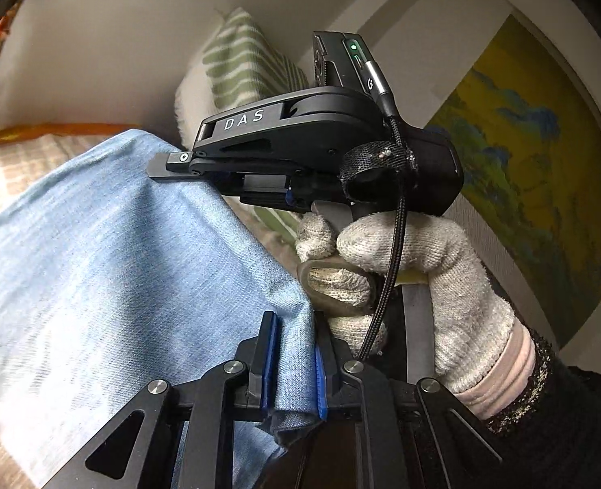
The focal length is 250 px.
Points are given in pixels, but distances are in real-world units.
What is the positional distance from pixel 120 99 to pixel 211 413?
0.484 metres

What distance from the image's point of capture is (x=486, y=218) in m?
0.997

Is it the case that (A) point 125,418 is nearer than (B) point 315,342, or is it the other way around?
(A) point 125,418

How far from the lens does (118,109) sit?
309 millimetres

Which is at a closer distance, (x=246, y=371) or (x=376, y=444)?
(x=376, y=444)

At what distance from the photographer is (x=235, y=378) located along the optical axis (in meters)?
0.070

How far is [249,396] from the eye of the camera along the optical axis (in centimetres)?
6.6

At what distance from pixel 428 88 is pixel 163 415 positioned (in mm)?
1451

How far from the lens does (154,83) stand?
330mm

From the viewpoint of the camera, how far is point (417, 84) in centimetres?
99.9

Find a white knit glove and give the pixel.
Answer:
(465, 309)

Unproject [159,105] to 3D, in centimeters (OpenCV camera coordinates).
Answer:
(-26.7, -27.1, 37.4)

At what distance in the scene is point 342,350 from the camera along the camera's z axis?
8.8cm

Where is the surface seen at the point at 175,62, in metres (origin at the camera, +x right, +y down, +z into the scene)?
(-0.223, -0.337, 0.327)

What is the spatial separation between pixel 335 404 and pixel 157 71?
0.512 m

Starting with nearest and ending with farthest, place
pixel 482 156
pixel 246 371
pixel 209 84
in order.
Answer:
pixel 246 371, pixel 209 84, pixel 482 156

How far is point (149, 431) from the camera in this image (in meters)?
0.044

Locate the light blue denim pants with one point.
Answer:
[107,268]

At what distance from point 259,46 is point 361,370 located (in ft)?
1.990
